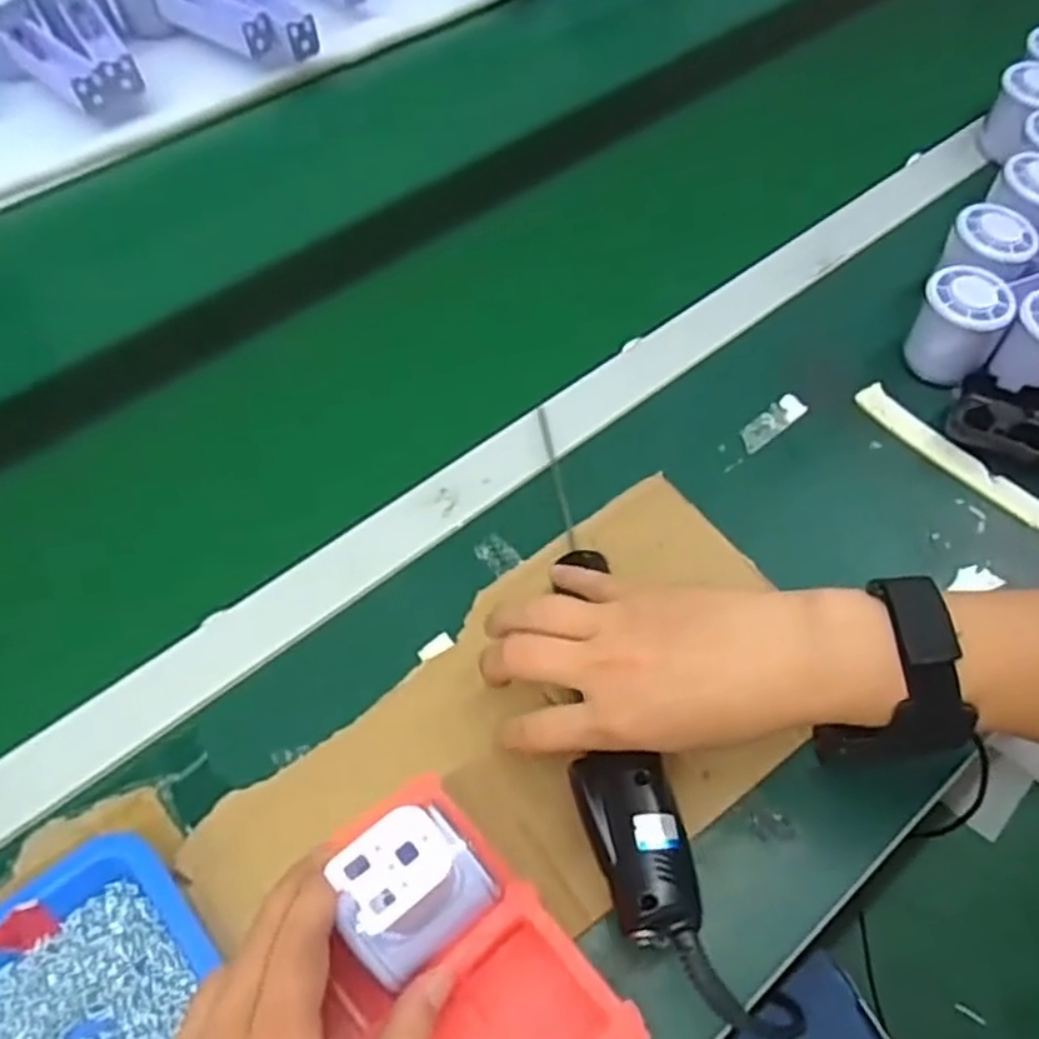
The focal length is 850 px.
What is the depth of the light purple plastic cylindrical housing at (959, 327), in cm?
56.6
